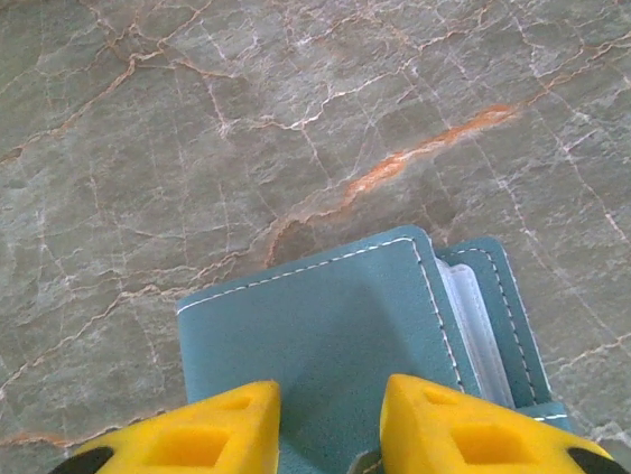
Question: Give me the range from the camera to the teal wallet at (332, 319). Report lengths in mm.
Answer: 96 mm

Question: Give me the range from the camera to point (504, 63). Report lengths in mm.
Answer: 124 mm

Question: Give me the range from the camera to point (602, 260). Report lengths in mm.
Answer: 102 mm

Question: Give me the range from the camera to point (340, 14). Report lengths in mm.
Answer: 143 mm

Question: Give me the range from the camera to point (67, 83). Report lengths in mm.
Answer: 162 mm

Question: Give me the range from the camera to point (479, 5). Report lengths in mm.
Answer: 131 mm

